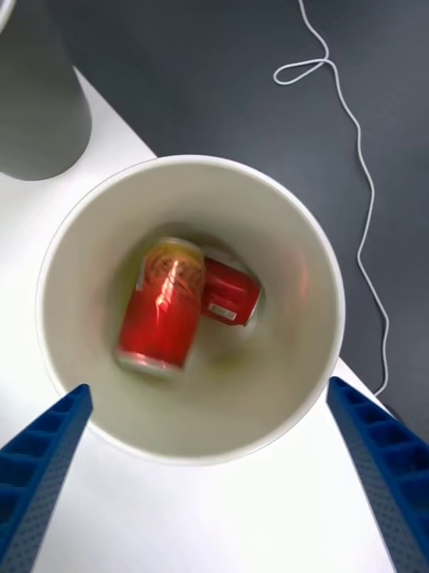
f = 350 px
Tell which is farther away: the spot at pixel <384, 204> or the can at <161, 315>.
The spot at pixel <384, 204>
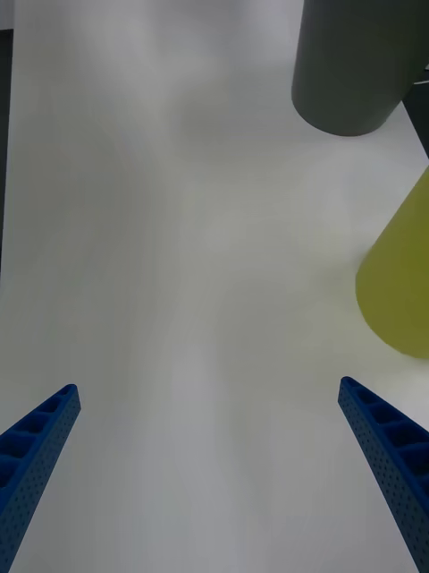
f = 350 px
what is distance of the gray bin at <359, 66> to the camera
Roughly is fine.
41 centimeters
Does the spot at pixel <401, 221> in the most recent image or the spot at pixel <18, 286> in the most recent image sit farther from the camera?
The spot at pixel <18, 286> in the most recent image
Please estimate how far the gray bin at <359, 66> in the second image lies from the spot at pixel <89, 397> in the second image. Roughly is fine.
49 centimeters
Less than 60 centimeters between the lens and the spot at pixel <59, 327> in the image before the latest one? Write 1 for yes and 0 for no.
1
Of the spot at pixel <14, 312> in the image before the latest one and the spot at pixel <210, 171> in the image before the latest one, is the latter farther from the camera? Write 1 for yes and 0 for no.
0
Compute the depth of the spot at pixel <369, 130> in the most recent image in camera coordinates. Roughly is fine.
51 centimeters
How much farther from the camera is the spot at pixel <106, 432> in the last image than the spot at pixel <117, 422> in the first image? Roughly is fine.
13 centimeters
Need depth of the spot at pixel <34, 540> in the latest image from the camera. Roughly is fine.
33 centimeters
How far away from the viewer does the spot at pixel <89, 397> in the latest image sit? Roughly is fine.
38 centimeters
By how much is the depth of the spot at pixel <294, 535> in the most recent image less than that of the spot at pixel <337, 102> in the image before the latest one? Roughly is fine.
15 centimeters
